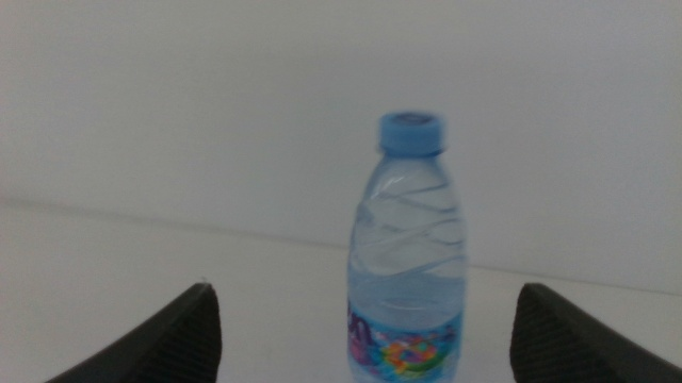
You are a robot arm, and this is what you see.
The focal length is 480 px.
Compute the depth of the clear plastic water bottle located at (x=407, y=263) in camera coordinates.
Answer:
about 8.9 in
